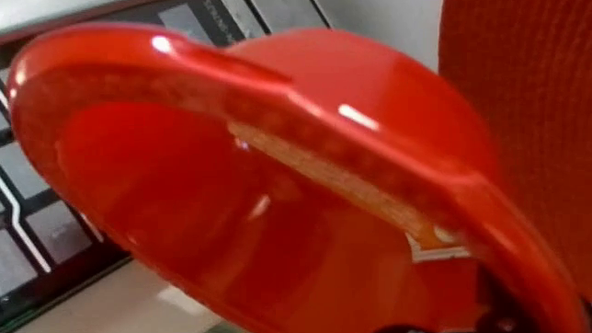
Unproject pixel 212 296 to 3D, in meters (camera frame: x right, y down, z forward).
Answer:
(-0.024, 0.039, 0.206)

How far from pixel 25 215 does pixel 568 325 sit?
15.9cm

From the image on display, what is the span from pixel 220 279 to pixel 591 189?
14.6cm

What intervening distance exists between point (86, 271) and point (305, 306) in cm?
6.6

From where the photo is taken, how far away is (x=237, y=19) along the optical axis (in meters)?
0.265

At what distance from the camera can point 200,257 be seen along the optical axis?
0.672 ft

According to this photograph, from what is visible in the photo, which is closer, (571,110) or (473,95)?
(571,110)

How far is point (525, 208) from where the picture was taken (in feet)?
0.916

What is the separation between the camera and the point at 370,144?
99mm

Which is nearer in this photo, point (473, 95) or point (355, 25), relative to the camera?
point (473, 95)

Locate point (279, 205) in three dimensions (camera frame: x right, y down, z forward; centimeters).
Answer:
(-0.5, 1.3, 21.7)

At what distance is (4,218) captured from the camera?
20.7cm

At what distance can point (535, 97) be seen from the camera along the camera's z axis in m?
0.252

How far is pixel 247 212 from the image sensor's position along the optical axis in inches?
8.43

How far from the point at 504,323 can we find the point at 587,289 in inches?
6.95

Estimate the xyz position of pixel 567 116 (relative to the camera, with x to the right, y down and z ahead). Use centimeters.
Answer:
(10.2, -1.9, 24.4)

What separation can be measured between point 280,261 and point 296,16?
0.368ft

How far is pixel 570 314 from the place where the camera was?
0.111 metres

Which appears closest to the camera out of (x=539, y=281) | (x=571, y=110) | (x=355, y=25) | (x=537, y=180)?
(x=539, y=281)

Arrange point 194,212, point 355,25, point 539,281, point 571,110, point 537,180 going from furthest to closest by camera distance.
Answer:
point 355,25 > point 537,180 > point 571,110 > point 194,212 > point 539,281

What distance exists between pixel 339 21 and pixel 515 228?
23.4 cm

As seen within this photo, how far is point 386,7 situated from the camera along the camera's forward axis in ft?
0.969

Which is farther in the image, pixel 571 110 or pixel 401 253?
pixel 571 110
